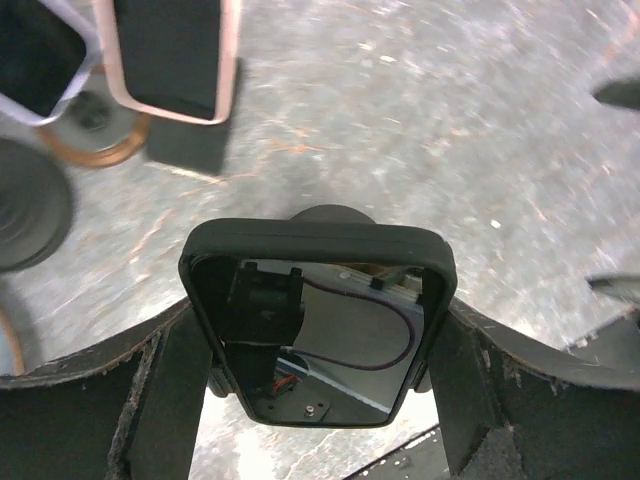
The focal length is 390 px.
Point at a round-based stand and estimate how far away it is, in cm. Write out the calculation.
Location: (36, 200)
Edges: (36, 150), (36, 263)
Size in pixels = 263 − 150 = 113 px
Real size ≈ 9.2 cm
Depth = focal length × real size ÷ size in pixels = 390 × 9.2 ÷ 113 = 31.8 cm
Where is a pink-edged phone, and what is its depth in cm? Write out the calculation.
Location: (170, 49)
Edges: (105, 62), (235, 62)
Size in pixels = 235 − 105 = 130 px
Real size ≈ 8.6 cm
Depth = focal length × real size ÷ size in pixels = 390 × 8.6 ÷ 130 = 25.8 cm
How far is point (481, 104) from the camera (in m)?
0.416
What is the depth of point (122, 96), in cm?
27.3
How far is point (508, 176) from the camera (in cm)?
41.5
